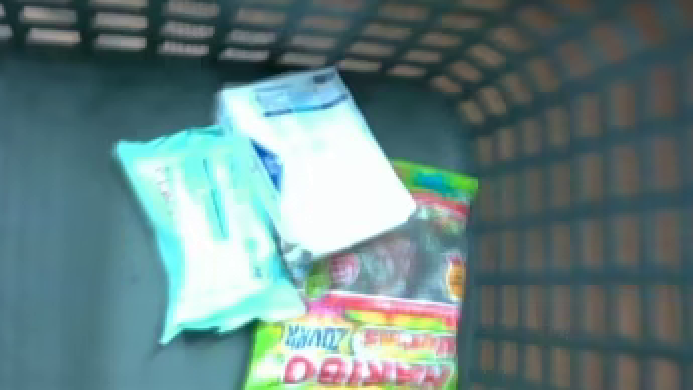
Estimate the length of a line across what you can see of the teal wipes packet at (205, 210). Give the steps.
Physical span ≈ 12.1 cm
Edge pixels: (186, 132), (234, 329)
Apparent span = √((234 − 186)² + (329 − 132)²) = 203 px
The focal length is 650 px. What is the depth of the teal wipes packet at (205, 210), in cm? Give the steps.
Depth = focal length × physical span ÷ apparent span = 650 × 12.1 ÷ 203 = 38.7 cm
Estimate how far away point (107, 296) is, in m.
0.39
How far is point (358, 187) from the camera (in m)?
0.38
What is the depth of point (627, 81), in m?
0.32
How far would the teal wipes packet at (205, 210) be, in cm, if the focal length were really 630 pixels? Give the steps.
Depth = focal length × physical span ÷ apparent span = 630 × 12.1 ÷ 203 = 37.6 cm
